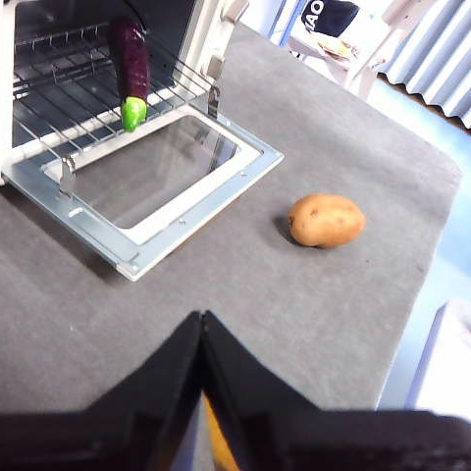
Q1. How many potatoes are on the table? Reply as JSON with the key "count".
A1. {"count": 1}

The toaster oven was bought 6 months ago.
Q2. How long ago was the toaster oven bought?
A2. 6 months ago

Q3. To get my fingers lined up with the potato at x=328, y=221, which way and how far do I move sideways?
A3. 14.2 centimeters to the right

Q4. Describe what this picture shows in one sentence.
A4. A gripper is over a grey table with a potato on it, beside an open toaster oven that has an eggplant on its wire rack.

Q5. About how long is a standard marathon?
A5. About 42 kilometres

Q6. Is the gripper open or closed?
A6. It looks closed

